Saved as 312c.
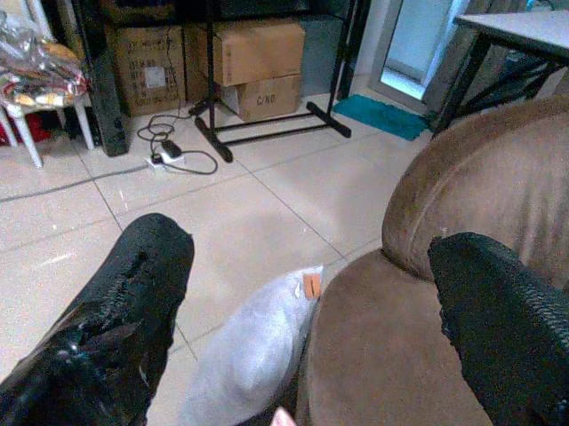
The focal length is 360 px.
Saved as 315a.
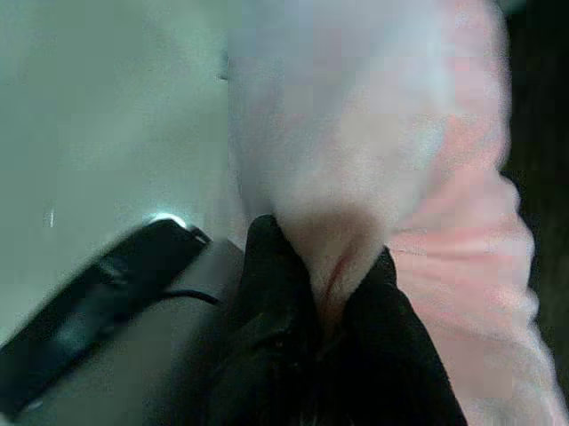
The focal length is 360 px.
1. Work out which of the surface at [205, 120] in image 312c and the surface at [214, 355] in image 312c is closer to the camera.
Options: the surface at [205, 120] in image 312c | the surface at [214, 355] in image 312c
the surface at [214, 355] in image 312c
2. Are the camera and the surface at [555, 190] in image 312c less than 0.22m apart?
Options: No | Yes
No
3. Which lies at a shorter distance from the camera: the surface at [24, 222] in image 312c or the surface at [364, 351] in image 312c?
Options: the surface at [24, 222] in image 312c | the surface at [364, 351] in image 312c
the surface at [364, 351] in image 312c
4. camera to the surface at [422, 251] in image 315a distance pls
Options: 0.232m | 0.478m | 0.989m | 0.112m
0.112m
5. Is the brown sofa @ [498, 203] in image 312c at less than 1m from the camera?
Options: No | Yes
Yes
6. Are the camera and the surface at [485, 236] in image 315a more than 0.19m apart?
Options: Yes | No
No
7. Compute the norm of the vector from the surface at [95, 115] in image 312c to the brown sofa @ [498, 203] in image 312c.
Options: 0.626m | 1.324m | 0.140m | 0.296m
1.324m
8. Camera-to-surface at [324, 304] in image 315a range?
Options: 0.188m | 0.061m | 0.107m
0.061m
